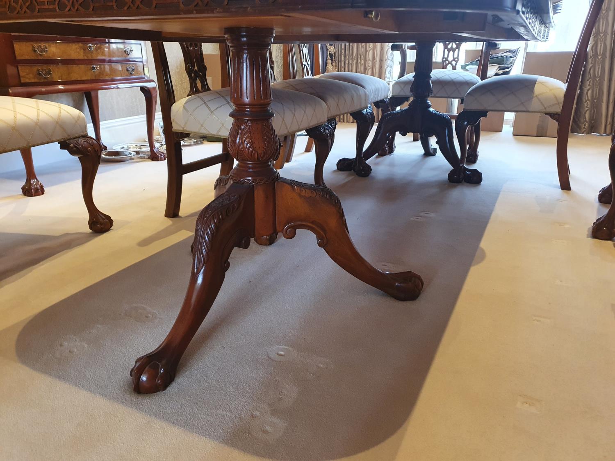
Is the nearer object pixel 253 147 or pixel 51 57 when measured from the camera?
pixel 253 147

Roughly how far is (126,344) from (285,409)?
41cm

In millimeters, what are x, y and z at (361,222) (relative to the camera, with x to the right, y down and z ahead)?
(206, -29, 1762)

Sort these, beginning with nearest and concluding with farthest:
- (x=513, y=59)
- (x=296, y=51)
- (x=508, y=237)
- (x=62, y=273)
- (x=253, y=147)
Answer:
(x=253, y=147), (x=62, y=273), (x=508, y=237), (x=296, y=51), (x=513, y=59)

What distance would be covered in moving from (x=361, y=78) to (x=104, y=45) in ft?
4.48

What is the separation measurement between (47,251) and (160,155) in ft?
4.55

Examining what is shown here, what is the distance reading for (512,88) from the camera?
2.10 metres

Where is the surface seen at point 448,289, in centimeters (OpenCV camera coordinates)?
(38, 16, 126)

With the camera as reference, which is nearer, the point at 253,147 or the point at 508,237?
the point at 253,147

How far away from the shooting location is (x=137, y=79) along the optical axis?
8.83 ft

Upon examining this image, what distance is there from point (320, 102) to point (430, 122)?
0.85 meters

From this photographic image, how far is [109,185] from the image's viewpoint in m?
2.29

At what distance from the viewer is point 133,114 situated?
11.1 feet

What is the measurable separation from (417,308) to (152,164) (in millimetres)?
2042

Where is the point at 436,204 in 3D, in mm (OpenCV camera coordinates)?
(552, -112, 1986)

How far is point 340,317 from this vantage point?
1130 millimetres

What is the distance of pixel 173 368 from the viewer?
0.91 metres

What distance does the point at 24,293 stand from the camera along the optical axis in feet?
4.10

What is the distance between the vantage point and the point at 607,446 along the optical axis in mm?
752

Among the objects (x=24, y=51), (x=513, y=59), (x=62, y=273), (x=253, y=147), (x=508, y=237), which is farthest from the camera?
(x=513, y=59)

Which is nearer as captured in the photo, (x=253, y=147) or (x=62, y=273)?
(x=253, y=147)

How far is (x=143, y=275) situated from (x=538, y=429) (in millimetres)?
1052

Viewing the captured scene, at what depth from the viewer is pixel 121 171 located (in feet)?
8.38
